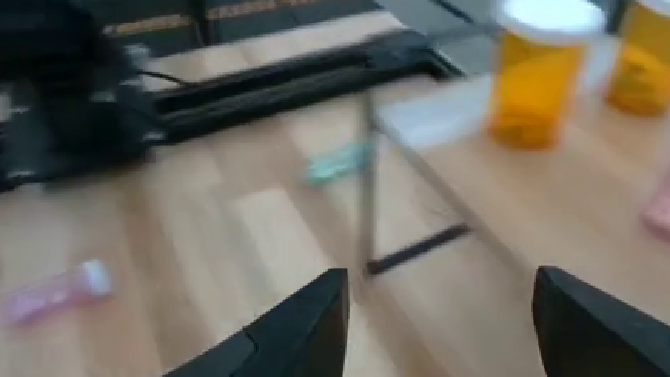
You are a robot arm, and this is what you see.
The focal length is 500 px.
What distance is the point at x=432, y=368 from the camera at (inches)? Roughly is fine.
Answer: about 12 inches
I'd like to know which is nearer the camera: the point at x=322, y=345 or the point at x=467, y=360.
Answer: the point at x=322, y=345
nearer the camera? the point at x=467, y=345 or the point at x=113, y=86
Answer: the point at x=467, y=345
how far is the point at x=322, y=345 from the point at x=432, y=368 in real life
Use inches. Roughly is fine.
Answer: about 10 inches
